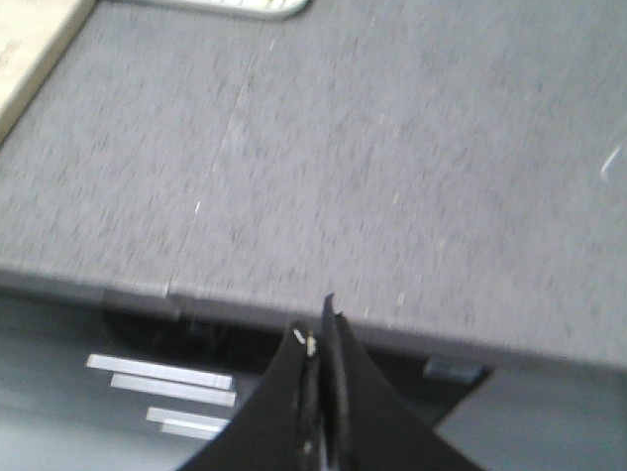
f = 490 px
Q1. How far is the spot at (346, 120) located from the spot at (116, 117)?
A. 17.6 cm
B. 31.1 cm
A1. A

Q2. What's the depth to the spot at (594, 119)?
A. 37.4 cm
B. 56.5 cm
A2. A

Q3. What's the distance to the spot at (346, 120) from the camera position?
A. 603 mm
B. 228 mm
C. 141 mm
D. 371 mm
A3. D

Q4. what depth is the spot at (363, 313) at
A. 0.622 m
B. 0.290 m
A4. B

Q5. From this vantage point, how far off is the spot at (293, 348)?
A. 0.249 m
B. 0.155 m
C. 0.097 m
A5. C

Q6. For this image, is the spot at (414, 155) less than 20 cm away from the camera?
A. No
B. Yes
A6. A

